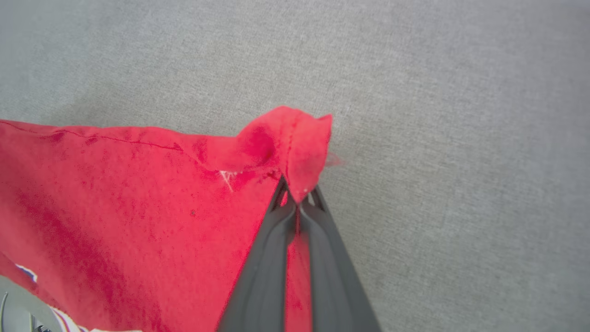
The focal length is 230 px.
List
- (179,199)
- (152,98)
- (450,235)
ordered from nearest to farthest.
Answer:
(450,235), (179,199), (152,98)

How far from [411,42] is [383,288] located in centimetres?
20.8

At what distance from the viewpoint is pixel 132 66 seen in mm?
236

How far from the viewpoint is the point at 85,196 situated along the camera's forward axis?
0.195 meters

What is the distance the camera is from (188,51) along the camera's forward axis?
0.228 m

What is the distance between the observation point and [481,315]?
0.477 feet

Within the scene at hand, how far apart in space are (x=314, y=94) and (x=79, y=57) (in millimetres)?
283

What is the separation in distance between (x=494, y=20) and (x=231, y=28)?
255 millimetres

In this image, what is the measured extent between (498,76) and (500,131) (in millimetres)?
51

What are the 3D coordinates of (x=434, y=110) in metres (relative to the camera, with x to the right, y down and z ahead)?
(0.116, -0.042, 0.180)

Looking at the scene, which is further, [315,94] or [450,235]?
[315,94]

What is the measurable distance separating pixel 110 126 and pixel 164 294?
0.171m

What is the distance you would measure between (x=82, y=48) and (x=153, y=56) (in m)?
0.108

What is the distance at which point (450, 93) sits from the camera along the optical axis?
183 mm

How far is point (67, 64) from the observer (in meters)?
0.254

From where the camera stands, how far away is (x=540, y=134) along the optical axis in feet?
0.544

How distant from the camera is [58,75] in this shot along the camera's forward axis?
252 millimetres

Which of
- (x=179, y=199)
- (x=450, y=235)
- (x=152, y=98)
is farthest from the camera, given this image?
(x=152, y=98)

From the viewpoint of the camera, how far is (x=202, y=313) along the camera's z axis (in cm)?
16.2

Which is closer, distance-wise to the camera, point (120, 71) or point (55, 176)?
point (55, 176)

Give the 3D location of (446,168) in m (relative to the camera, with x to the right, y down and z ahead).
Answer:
(0.117, 0.005, 0.168)

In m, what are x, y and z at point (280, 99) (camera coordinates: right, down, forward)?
(-0.011, -0.056, 0.200)

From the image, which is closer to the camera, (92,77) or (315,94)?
(315,94)
